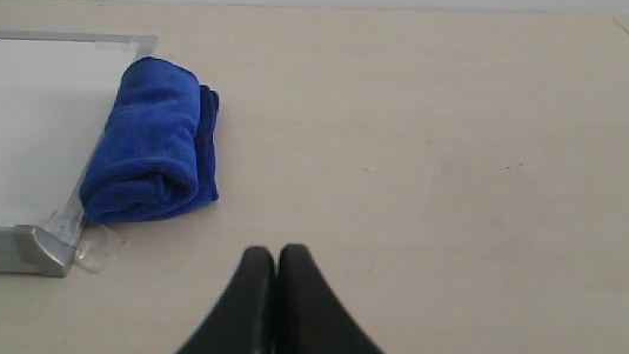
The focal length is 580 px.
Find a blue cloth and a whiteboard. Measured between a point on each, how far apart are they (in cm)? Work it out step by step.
Blue cloth: at (151, 171), depth ≈ 37.0 cm
Whiteboard: at (7, 115), depth ≈ 47.4 cm
Difference across the image ≈ 14.4 cm
Depth difference = 47.4 - 37.0 = 10.4 cm
Total distance = √(difference across the image² + depth difference²) = √(14.4² + 10.4²) = 17.8 cm
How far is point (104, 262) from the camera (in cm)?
35.4
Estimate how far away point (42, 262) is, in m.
0.342
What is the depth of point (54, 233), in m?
0.356
